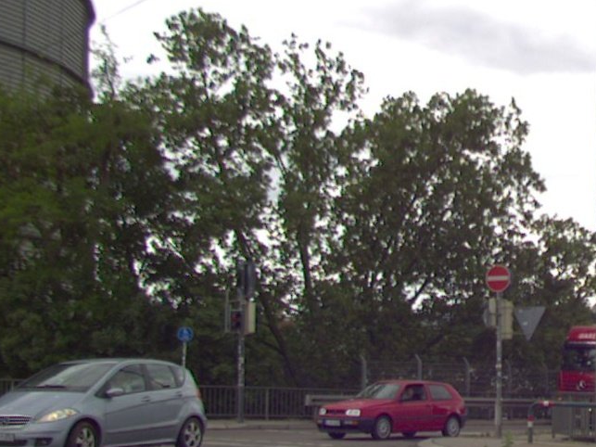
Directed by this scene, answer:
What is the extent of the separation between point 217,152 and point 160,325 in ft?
21.0

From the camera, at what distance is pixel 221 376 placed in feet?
96.3

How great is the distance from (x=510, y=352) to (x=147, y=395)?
1086 inches

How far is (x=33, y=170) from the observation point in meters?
36.0

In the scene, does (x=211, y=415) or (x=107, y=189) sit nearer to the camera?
(x=211, y=415)

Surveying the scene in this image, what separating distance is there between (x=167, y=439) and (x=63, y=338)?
14.5 m

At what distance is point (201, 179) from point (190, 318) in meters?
5.06

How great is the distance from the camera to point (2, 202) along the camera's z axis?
31.0m

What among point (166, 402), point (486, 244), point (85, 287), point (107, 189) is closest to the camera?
point (166, 402)

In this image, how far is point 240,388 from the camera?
30.8m

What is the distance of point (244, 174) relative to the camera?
38365 mm

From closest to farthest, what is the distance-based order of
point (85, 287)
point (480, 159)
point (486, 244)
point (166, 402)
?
1. point (166, 402)
2. point (85, 287)
3. point (486, 244)
4. point (480, 159)

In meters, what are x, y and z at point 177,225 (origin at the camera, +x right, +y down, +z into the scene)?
(-4.23, 0.15, 36.17)

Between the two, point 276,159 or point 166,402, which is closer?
point 166,402

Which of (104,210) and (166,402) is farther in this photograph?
(104,210)

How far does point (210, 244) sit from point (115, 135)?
15.0ft

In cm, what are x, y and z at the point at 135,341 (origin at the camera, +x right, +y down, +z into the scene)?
(-483, 357, 3017)

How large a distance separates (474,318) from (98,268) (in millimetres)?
14308

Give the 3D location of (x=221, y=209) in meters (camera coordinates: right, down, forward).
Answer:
(-2.32, -0.42, 31.57)

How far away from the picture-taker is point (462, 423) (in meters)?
22.8

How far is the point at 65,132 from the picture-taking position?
34.3m

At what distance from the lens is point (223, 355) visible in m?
31.1

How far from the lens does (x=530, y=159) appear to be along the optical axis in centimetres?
3990
